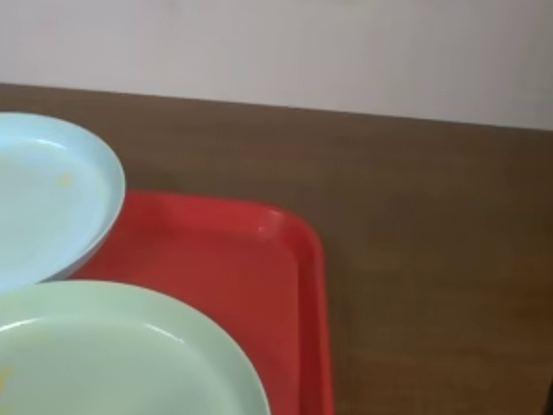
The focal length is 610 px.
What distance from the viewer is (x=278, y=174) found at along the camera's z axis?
506 millimetres

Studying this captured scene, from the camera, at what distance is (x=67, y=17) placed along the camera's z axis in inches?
22.45

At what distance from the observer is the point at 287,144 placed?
556 mm

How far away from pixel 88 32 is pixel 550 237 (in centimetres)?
45.2

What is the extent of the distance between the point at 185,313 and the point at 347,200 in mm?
202

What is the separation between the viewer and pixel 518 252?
0.449 m

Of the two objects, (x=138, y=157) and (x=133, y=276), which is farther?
(x=138, y=157)

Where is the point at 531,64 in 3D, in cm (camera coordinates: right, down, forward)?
(25.8, -14.5, 61.2)

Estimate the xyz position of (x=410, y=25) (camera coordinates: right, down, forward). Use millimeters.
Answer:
(131, -179, 586)

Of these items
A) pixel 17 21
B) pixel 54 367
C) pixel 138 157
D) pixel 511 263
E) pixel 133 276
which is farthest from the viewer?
pixel 17 21

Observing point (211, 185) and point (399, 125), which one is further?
point (399, 125)

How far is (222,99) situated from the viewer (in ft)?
2.044

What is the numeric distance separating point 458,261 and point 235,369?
20.0 cm

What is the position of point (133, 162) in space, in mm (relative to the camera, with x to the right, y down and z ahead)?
(-119, -37, 495)

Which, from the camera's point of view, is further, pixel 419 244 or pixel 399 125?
pixel 399 125

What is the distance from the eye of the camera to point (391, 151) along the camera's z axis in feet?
1.856

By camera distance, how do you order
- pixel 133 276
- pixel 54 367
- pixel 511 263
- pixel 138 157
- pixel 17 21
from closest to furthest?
pixel 54 367, pixel 133 276, pixel 511 263, pixel 138 157, pixel 17 21

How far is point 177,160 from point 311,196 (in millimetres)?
117

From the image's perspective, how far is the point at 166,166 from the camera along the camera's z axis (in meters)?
0.494

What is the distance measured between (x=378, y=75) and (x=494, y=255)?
24.8 centimetres

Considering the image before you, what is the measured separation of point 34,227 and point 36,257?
0.095 feet

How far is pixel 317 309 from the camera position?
34.0cm

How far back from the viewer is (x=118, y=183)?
1.299 ft
